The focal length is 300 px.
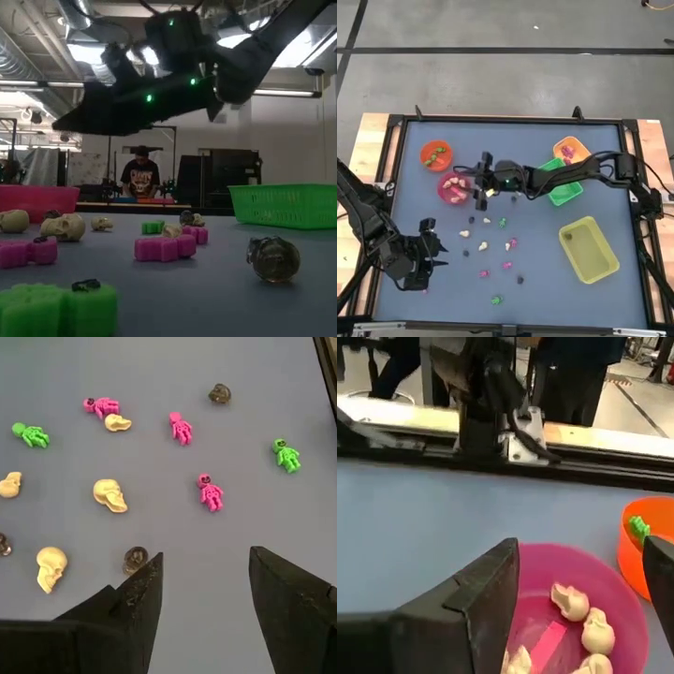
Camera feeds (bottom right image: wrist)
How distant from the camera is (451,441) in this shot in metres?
0.416

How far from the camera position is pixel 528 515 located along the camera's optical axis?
0.328 m

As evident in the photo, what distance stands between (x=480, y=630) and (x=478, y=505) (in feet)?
0.887

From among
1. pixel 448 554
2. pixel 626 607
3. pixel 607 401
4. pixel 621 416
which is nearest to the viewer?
pixel 626 607

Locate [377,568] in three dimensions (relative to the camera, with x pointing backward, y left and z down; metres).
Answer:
(-0.259, 0.099, 0.050)

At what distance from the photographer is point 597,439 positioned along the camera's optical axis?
1.675 ft

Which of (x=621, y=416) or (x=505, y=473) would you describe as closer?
(x=505, y=473)

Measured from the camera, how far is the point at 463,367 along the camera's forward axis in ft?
0.985

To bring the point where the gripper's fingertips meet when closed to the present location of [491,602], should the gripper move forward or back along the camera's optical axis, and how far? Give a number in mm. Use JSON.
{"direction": "back", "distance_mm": 32}

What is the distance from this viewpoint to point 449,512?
32.2 centimetres

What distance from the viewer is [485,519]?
317mm

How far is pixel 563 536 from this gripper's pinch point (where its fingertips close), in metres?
0.200

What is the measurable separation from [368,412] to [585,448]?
1.115ft

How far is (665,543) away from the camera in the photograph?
0.092 meters

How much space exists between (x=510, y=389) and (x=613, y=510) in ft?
0.582

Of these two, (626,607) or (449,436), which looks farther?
(449,436)

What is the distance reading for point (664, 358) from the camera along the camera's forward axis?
3.869 meters

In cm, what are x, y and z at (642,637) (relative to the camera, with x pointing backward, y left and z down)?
(-17.2, -8.1, 7.9)

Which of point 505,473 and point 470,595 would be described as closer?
point 470,595

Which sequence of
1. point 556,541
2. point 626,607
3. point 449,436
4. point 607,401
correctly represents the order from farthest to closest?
point 607,401, point 449,436, point 556,541, point 626,607

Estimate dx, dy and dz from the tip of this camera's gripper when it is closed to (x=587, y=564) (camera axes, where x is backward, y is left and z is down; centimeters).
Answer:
(-11.6, -3.4, 2.7)

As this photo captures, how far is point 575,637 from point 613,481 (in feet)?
0.769

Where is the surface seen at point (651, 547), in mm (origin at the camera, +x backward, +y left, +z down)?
(-93, -47, 14)

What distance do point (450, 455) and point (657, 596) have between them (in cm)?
32.8

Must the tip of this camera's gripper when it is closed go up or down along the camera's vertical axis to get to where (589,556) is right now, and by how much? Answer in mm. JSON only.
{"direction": "down", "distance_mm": 20}

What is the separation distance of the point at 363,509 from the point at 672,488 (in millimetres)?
365

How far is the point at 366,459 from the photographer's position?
0.391 metres
